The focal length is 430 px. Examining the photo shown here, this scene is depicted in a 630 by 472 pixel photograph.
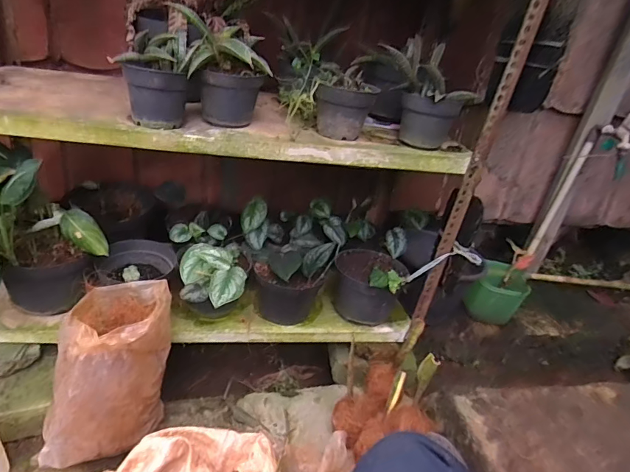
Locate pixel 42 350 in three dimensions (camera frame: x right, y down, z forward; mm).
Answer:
(-605, 255, 903)

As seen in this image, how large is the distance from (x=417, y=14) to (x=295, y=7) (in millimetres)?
346

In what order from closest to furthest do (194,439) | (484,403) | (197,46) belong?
(197,46), (194,439), (484,403)

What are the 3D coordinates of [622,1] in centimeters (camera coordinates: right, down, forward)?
(79.7, -61.5, 120.4)

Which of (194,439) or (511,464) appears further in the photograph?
(511,464)

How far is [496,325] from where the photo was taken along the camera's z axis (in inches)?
58.84

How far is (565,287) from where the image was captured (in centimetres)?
171.0

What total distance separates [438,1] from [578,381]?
4.355 ft

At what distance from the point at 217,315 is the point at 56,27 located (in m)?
0.832

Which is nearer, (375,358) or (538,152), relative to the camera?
(375,358)

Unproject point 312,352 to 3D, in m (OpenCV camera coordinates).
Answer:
(-0.011, 0.328, 1.221)

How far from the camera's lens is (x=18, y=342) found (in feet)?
2.768

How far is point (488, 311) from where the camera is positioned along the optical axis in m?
1.477

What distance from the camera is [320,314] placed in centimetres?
108.0

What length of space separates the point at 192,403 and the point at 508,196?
1.214m

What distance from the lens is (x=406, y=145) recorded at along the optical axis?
879mm

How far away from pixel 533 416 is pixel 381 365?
0.449m

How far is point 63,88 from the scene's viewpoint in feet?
2.783

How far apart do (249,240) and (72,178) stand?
1.926ft

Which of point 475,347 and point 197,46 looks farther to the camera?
point 475,347

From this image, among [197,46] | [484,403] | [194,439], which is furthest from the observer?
[484,403]

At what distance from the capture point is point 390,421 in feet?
3.194

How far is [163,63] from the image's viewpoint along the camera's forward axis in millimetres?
676
